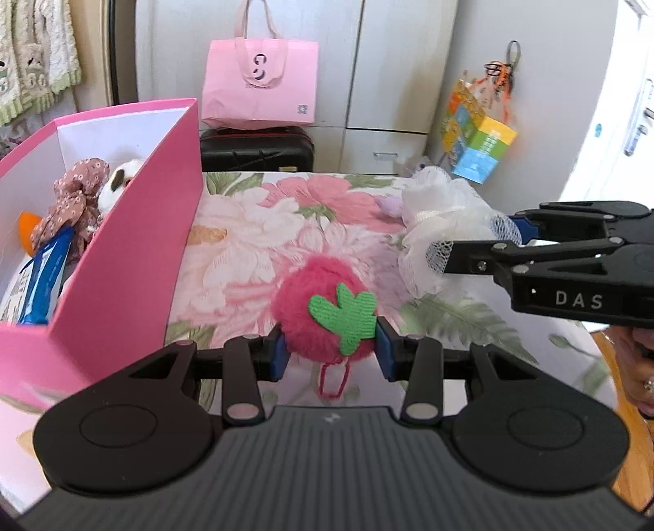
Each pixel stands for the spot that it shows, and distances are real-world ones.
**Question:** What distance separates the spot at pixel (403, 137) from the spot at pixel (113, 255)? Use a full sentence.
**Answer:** A string stretched from the spot at pixel (403, 137) to the spot at pixel (113, 255) would measure 112.4 cm.

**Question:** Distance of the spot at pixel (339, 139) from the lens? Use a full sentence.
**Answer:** The distance from the camera to the spot at pixel (339, 139) is 103.0 cm.

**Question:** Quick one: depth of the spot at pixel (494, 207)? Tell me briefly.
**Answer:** The spot at pixel (494, 207) sits 76.4 cm from the camera.

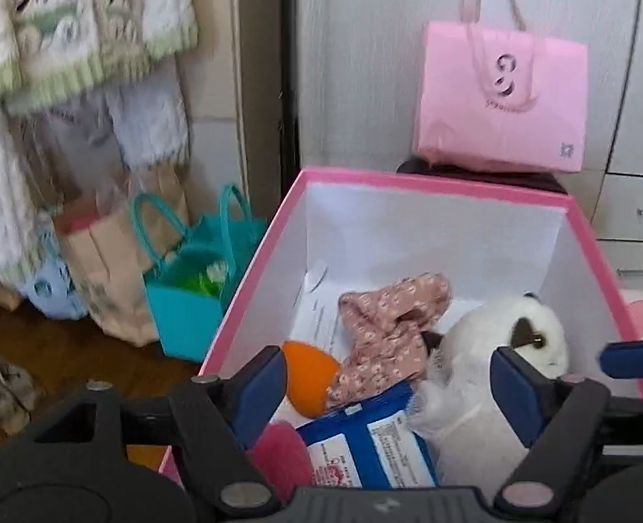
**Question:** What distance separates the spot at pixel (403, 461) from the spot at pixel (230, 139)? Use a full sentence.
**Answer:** A string stretched from the spot at pixel (403, 461) to the spot at pixel (230, 139) would measure 103.3 cm.

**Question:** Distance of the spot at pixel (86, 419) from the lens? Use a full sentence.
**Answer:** The distance from the camera to the spot at pixel (86, 419) is 9.0 cm.

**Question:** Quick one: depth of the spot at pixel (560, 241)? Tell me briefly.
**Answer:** The spot at pixel (560, 241) sits 32.6 cm from the camera.

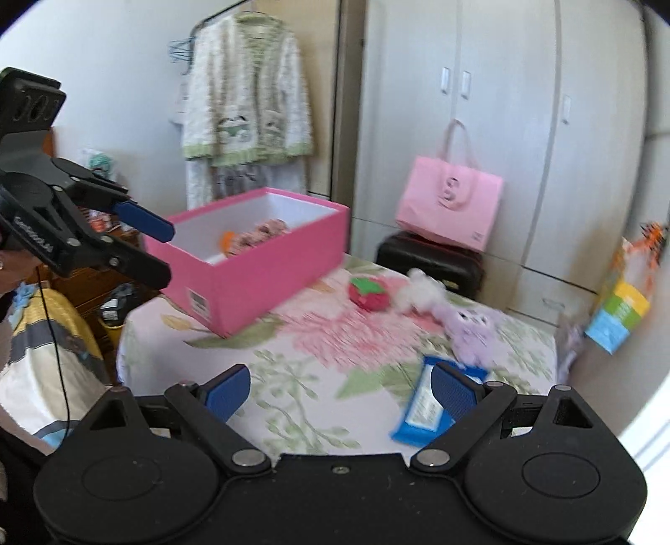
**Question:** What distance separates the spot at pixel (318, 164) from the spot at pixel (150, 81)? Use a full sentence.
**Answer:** A string stretched from the spot at pixel (318, 164) to the spot at pixel (150, 81) would measure 101.0 cm.

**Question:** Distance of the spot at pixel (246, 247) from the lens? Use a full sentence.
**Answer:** The distance from the camera to the spot at pixel (246, 247) is 52.3 cm.

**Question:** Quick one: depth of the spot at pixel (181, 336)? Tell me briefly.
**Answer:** The spot at pixel (181, 336) sits 38.0 cm from the camera.

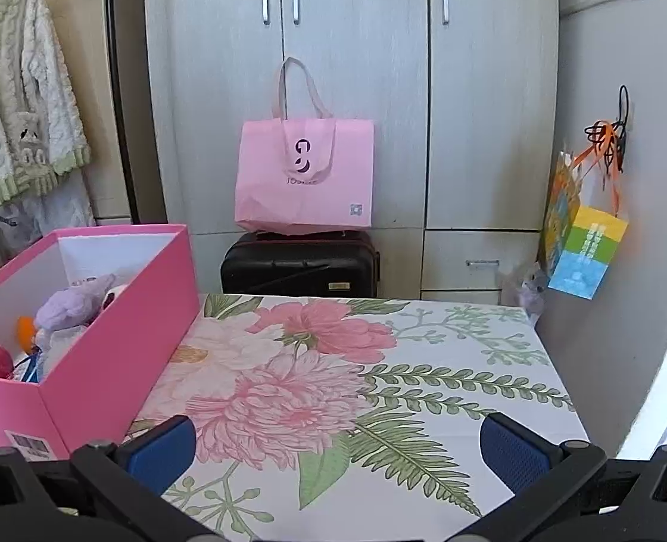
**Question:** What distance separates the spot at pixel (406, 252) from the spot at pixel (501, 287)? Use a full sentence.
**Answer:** A string stretched from the spot at pixel (406, 252) to the spot at pixel (501, 287) would measure 31.2 cm.

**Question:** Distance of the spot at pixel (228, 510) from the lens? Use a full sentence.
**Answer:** The distance from the camera to the spot at pixel (228, 510) is 27.5 cm.

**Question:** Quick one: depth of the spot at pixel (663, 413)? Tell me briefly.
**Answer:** The spot at pixel (663, 413) sits 59.9 cm from the camera.

